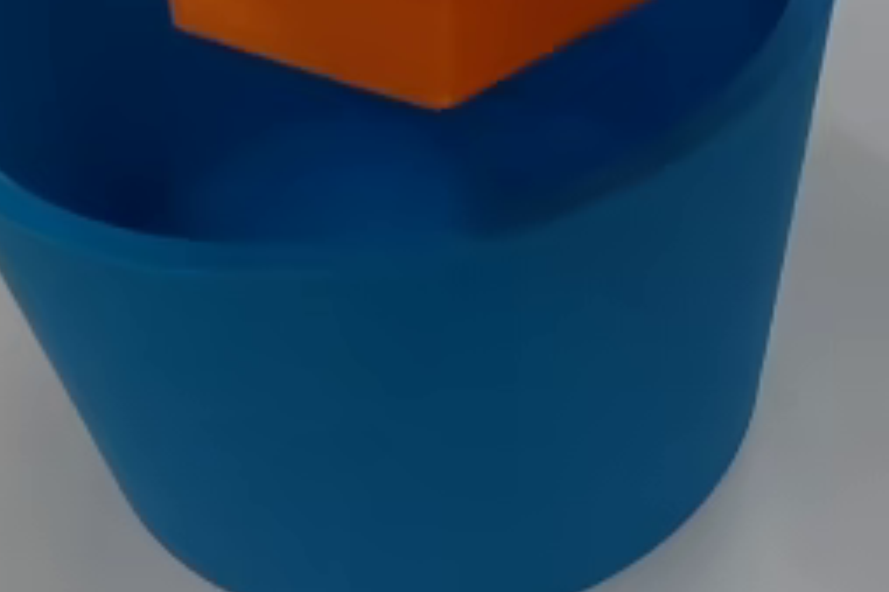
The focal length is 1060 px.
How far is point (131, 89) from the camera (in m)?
0.264
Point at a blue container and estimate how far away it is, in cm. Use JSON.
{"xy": [418, 415], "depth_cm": 17.1}
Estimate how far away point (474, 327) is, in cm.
15.7
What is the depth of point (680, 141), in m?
0.152
